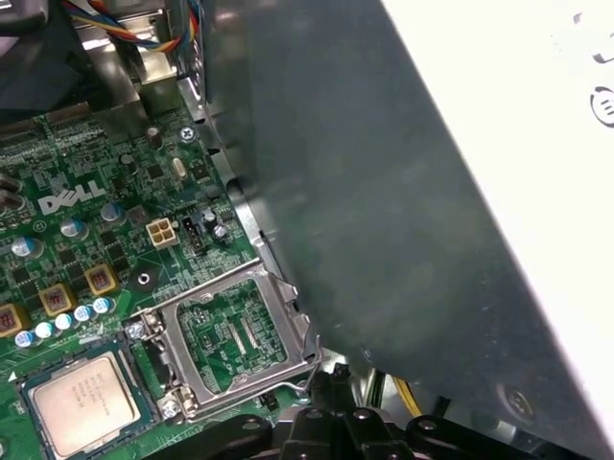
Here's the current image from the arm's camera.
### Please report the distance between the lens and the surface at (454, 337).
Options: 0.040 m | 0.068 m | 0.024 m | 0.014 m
0.068 m

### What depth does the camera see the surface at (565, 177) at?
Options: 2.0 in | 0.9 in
2.0 in

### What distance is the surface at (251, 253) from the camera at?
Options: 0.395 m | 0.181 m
0.181 m

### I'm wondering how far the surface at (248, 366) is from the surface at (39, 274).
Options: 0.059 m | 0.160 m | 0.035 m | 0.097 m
0.097 m

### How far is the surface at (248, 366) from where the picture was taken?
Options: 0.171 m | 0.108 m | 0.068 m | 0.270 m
0.171 m

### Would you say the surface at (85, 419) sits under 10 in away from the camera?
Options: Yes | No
Yes

